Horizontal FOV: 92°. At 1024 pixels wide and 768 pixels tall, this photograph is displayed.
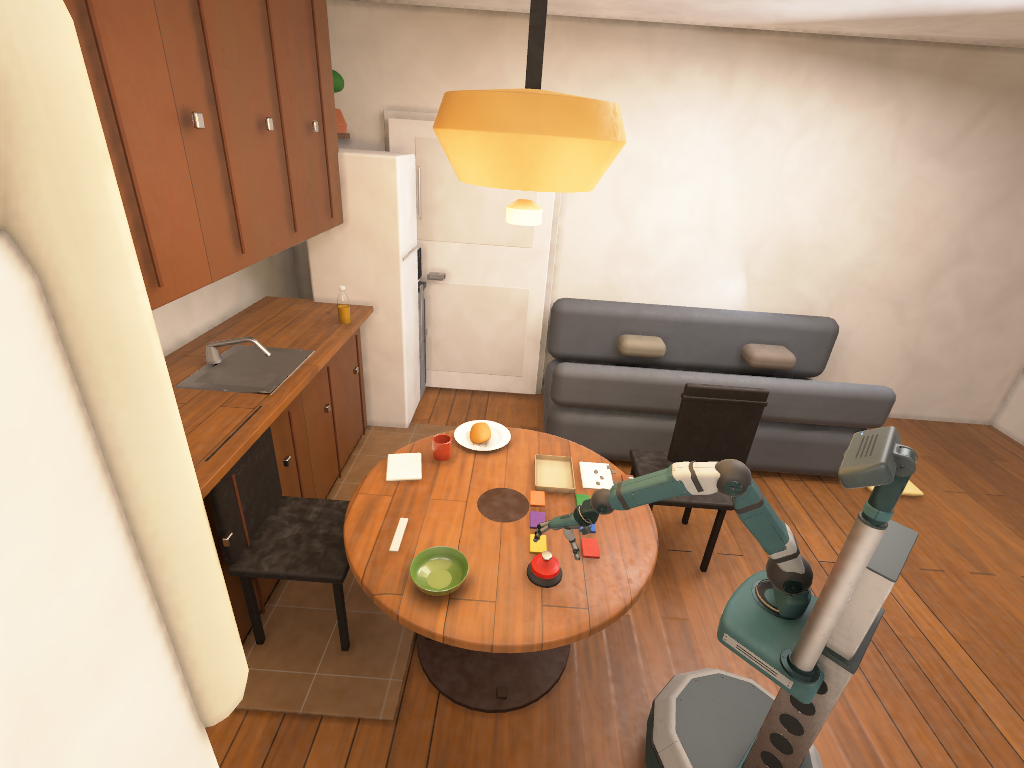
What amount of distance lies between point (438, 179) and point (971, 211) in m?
3.85

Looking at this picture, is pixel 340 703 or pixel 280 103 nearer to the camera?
pixel 340 703

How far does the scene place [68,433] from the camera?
16.06 inches

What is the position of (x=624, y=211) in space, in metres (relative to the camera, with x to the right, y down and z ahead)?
(0.832, -1.276, 3.678)

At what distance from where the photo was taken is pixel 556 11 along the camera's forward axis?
307.9cm

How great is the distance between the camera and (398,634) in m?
2.17

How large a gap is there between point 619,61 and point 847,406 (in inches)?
105.31

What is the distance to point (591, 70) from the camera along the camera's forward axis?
10.802ft

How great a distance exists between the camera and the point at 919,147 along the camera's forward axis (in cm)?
342.3

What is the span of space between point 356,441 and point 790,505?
2.89 meters

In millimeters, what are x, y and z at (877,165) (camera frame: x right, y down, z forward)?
(2560, -1531, 3482)

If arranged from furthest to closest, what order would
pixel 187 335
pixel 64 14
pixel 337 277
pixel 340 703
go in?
pixel 337 277 > pixel 187 335 > pixel 340 703 > pixel 64 14

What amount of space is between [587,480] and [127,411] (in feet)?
5.80

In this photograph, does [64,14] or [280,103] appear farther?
[280,103]

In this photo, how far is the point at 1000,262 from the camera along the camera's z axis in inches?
147.34

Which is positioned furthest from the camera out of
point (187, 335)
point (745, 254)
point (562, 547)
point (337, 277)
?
point (745, 254)

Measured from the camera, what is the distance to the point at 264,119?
2.05 metres

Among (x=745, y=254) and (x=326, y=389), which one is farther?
(x=745, y=254)

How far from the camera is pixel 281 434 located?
2303mm

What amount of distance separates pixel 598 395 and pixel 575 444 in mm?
949

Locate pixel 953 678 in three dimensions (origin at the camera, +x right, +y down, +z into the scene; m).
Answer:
(1.931, 1.288, 2.174)

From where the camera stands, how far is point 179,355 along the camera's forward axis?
241.2 cm

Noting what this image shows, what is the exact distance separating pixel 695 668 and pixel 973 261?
3798 mm
